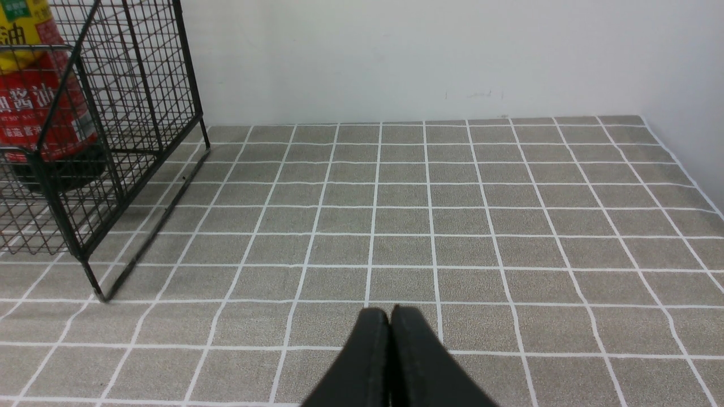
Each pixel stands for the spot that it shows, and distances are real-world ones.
Between point x=512, y=168 and point x=232, y=82, what's the distance?
Answer:
They're about 31.4 cm apart.
Could you work out the distance between point x=609, y=67 and point x=658, y=364?
Answer:
They're about 36.2 cm apart.
Which lies at the greater depth: point x=231, y=190 or point x=609, y=67?
Answer:
Point x=609, y=67 is further.
How much is the distance from point x=325, y=143 to point x=452, y=198?
Answer:
Roughly 16.8 cm in a straight line.
How far into the scene is point x=512, y=168, counting from the camera?
Answer:
Estimated at 50.7 cm.
Of point x=325, y=143 and point x=658, y=364, which one is farther from the camera?
Answer:
I'd go with point x=325, y=143.
Looking at this photo, is point x=232, y=82 farther from the camera than point x=452, y=198? Answer yes or no.
Answer:
Yes
